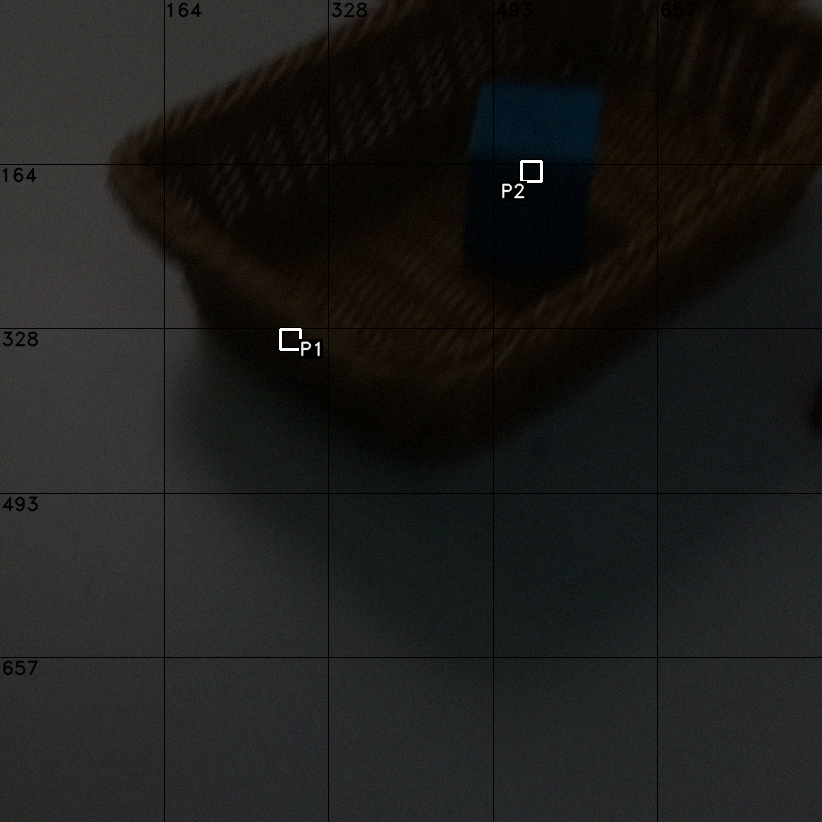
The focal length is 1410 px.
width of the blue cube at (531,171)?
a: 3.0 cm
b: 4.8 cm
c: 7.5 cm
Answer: b: 4.8 cm
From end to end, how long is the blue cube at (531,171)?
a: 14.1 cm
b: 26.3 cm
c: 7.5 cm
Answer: c: 7.5 cm
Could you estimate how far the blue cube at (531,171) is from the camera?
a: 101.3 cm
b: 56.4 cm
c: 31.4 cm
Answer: b: 56.4 cm
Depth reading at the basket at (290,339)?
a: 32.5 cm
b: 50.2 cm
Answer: b: 50.2 cm
